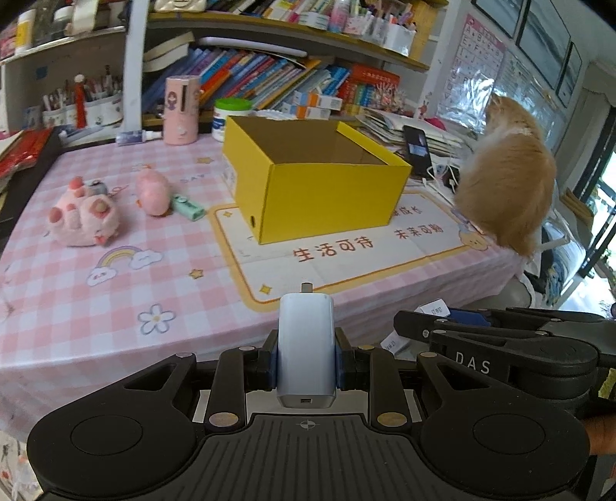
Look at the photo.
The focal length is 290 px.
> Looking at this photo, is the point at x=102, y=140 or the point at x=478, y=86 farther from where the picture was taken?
the point at x=478, y=86
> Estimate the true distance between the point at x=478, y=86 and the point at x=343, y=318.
1783 mm
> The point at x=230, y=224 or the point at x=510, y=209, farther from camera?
the point at x=510, y=209
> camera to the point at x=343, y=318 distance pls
360 mm
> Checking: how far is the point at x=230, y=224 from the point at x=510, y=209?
572 mm
